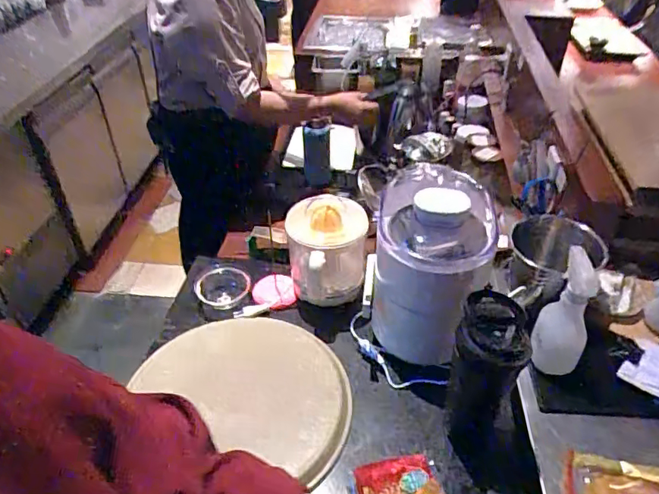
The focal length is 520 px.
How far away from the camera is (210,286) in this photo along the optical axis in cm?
99.7

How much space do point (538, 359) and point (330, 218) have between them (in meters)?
0.396

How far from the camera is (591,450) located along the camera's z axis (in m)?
0.744

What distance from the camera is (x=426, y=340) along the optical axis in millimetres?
826

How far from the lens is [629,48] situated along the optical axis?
2093 mm

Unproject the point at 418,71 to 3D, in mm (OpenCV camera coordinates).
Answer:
(366, -718, 2119)

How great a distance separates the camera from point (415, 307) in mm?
805

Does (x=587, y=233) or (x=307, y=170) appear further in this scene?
(x=307, y=170)

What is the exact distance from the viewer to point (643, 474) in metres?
0.686

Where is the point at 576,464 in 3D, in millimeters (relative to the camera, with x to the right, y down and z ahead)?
(334, 295, 700)

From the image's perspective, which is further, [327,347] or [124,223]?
[124,223]

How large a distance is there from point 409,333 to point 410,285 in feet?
0.324

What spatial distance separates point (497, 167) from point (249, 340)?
798 mm

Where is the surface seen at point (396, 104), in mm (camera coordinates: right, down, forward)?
(186, -391, 1425)

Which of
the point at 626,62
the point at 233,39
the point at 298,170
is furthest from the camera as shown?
the point at 626,62

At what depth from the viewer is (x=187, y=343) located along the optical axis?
903 mm

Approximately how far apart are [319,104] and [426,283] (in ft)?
2.499

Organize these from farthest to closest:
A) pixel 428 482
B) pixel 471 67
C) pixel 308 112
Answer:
pixel 471 67
pixel 308 112
pixel 428 482

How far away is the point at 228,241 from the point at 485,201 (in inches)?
23.26

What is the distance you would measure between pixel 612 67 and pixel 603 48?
9.0 centimetres

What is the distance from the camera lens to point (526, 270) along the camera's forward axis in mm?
827

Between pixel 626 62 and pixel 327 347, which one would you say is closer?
pixel 327 347

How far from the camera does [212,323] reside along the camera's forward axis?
0.913 meters
